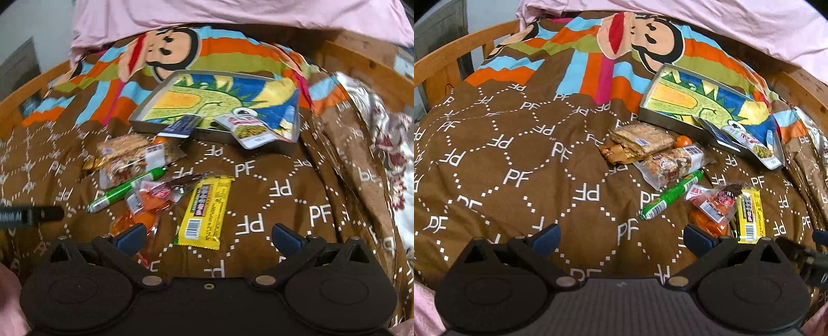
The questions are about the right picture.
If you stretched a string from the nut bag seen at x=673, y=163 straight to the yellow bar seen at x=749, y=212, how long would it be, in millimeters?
Roughly 147 millimeters.

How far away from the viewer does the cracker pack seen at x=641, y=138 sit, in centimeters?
That's 30 centimeters.

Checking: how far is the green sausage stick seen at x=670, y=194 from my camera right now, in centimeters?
It's 25 centimeters away.

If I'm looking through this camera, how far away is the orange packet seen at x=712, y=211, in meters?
Maybe 0.22 meters.

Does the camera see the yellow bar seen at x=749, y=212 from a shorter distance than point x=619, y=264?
No

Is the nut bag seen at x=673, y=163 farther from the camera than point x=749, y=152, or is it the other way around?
The farther one is point x=749, y=152.

